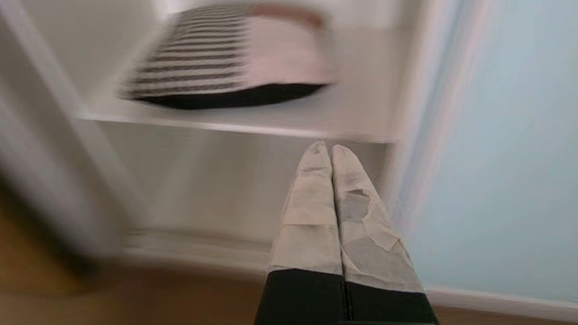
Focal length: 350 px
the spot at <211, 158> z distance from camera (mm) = 1304
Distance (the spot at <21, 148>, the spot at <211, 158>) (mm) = 640
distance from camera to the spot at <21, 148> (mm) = 722
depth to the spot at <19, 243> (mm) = 823
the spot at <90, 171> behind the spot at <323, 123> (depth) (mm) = 163
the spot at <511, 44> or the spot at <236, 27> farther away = spot at <236, 27>
